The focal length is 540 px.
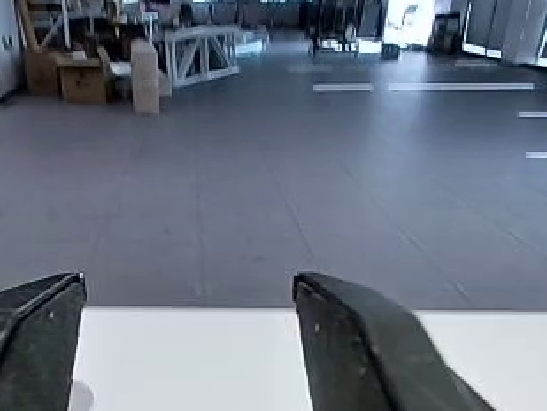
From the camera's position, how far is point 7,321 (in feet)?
0.219

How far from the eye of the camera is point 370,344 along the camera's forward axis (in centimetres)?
6.9

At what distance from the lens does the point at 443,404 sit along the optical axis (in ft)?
0.202

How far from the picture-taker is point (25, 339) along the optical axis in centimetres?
6.8

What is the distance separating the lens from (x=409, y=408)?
0.061 meters

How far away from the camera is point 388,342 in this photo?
0.070 meters

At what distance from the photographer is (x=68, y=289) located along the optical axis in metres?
0.087

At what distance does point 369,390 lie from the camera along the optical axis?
2.60 inches
